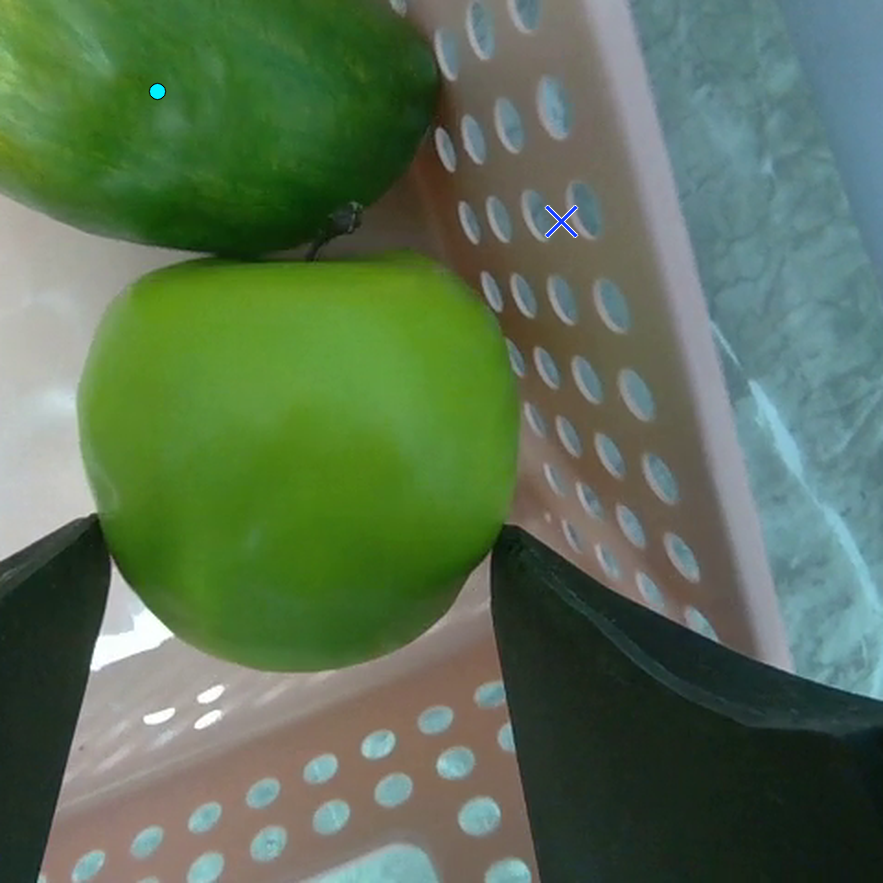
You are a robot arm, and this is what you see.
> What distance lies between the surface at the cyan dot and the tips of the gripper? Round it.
Approx. 0.08 m.
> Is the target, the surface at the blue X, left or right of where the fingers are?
Right.
